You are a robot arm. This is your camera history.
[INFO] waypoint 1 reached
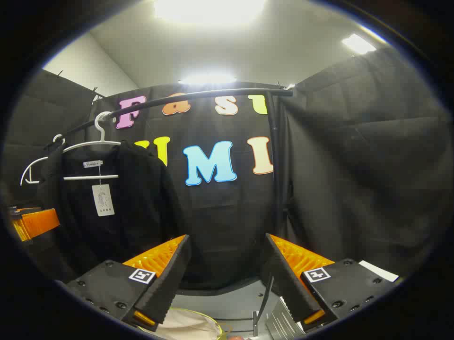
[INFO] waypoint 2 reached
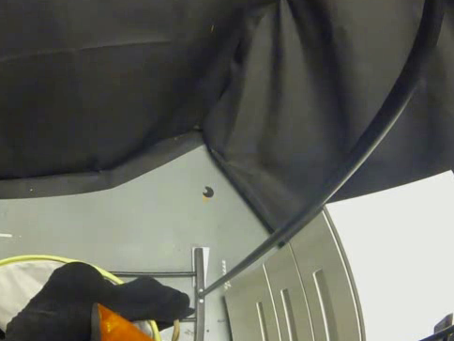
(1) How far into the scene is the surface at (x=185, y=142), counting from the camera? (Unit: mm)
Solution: It's roughly 1191 millimeters from the lens.
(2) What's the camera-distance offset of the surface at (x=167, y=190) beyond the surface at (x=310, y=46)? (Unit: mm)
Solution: About 309 millimeters.
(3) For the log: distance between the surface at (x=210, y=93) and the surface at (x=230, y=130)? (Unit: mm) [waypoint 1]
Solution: They're about 760 millimeters apart.
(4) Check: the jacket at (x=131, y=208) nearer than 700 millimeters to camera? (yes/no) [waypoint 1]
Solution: yes
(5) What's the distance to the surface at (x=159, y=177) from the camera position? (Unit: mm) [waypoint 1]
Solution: It's about 377 millimeters away.
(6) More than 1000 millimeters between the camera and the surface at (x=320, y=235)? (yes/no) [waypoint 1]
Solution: no
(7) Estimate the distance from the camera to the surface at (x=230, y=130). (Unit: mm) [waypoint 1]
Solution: About 1018 millimeters from the camera.
